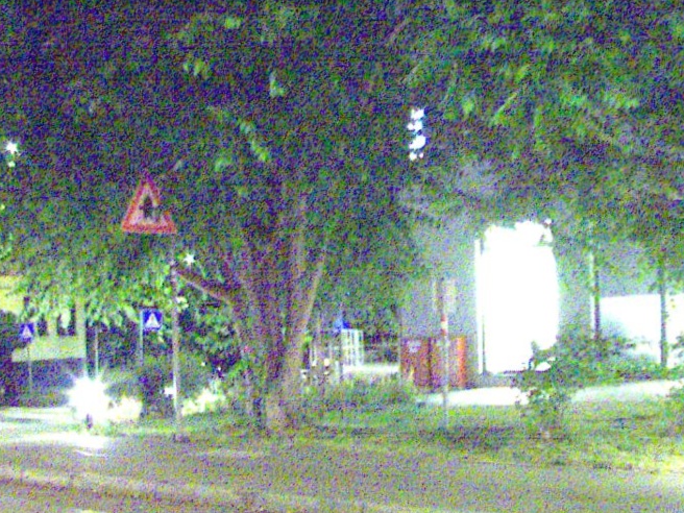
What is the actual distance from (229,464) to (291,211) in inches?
147

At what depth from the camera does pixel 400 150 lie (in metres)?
10.9

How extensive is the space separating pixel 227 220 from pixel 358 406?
27.8ft

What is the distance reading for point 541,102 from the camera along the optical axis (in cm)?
893

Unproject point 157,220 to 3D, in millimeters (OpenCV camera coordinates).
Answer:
(-2184, -413, 12235)

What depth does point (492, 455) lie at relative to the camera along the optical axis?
1101 centimetres

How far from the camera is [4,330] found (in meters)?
38.3

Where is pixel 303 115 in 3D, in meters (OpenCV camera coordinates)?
(-0.38, -1.29, 10.05)

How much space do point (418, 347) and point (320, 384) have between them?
8096mm

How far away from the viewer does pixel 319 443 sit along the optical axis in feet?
38.6

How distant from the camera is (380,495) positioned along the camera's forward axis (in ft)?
28.5

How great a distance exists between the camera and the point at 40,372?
143 feet

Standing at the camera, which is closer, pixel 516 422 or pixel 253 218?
pixel 253 218

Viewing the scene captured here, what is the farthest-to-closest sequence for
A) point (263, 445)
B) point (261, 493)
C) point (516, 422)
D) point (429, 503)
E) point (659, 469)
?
point (516, 422), point (263, 445), point (659, 469), point (261, 493), point (429, 503)

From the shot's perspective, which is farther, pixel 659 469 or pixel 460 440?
pixel 460 440

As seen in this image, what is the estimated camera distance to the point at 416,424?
14927 millimetres

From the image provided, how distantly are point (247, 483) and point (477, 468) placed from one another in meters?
2.14

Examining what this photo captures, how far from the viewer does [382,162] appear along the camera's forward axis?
425 inches

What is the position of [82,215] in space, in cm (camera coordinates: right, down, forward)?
(-310, -49, 1226)

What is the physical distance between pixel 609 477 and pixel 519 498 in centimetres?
131

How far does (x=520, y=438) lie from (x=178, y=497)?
443 centimetres

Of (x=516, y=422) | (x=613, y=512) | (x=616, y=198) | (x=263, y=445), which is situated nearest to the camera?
(x=613, y=512)

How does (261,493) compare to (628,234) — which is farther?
(628,234)
